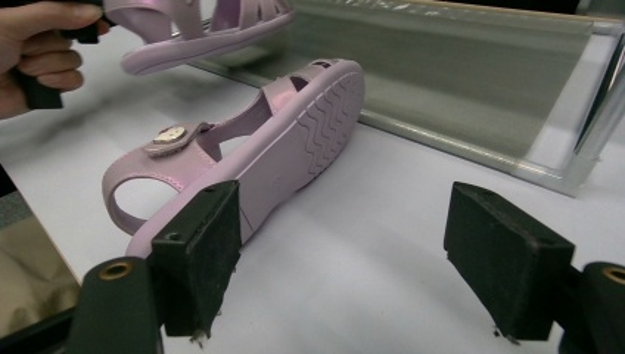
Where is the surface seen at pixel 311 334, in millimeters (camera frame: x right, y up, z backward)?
(0, -71, -145)

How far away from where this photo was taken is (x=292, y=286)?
0.533 feet

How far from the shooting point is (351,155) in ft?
0.752

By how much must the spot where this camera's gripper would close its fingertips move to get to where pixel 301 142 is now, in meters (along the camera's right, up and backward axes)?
(-0.015, 0.025, -0.060)

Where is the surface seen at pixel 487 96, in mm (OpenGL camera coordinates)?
(142, 65, -259)

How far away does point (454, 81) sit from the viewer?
0.927 feet

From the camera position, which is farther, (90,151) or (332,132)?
(90,151)

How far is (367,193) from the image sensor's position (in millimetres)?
201

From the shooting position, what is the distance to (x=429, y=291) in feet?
0.500

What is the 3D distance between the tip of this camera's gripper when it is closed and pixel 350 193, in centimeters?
9.2

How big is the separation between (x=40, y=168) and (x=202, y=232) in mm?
282

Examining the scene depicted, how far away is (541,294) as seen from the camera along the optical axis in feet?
0.227

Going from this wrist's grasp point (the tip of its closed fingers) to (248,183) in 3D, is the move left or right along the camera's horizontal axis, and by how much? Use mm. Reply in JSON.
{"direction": "left", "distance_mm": 40}

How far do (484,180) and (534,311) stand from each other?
0.467ft

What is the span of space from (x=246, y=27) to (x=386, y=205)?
0.684ft

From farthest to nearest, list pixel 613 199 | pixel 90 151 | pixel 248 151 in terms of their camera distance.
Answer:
pixel 90 151, pixel 613 199, pixel 248 151

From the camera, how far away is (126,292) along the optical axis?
0.056 meters

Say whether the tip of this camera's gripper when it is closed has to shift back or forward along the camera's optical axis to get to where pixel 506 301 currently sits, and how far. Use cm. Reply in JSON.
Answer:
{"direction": "back", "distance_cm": 3.7}

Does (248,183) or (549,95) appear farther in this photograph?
(549,95)

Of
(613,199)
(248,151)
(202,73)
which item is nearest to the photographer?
(248,151)

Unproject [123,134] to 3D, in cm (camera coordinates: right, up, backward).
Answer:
(-17.0, 3.8, -28.7)

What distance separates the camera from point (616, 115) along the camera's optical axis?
14.8cm

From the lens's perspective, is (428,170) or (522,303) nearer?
(522,303)

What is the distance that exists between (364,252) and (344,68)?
0.104m

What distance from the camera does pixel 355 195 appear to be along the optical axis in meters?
0.202

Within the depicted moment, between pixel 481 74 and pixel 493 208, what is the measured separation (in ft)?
0.820

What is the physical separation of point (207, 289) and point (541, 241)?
7.4 centimetres
